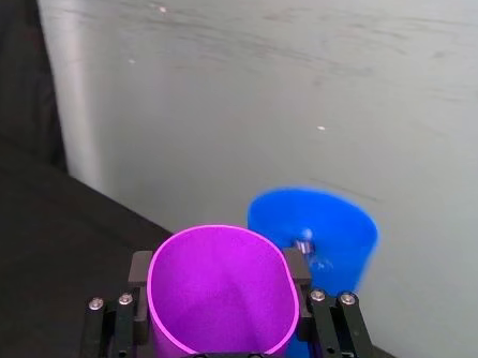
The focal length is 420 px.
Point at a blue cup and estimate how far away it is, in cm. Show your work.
Position in the image: (288, 214)
Edge pixels: (273, 189), (364, 271)
Size in the image = √((364 − 273)² + (271 − 189)²) = 122 px
True size ≈ 6.0 cm
Depth = focal length × true size / size in the image = 420 × 6.0 / 122 = 20.7 cm
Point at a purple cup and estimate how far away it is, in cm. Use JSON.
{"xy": [222, 297], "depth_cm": 16.8}
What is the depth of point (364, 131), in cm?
59.8
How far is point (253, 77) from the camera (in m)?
0.686
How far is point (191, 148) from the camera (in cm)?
83.0
